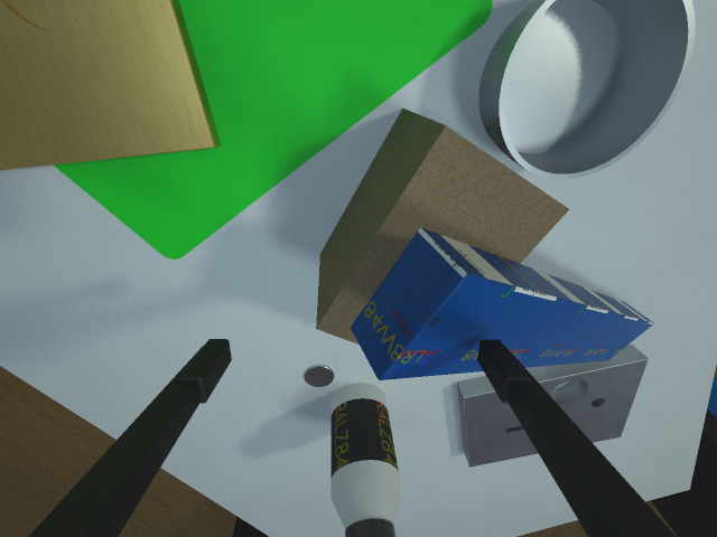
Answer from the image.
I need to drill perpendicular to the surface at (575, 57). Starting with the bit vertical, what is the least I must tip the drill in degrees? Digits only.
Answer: 0
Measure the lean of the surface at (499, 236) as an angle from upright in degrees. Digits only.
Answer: 90
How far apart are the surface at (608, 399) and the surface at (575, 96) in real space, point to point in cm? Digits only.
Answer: 25
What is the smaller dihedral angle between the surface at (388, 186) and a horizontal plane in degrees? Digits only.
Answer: 90
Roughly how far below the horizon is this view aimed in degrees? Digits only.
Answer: 59
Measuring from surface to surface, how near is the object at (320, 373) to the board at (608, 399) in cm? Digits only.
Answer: 10
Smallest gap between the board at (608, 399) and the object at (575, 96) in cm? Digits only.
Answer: 17
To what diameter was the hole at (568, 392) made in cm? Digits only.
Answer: 3
